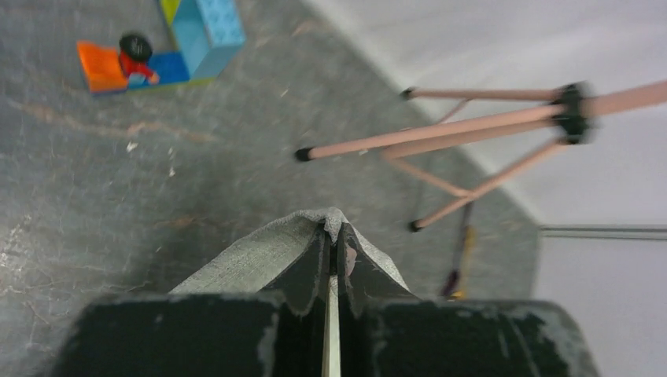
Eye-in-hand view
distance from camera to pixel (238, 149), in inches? around 16.9 in
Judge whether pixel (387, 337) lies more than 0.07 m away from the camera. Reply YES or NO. NO
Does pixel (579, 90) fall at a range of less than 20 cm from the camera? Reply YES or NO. NO
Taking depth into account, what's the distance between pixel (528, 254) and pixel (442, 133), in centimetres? around 64.7 cm
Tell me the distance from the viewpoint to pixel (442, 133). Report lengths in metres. around 0.378 m
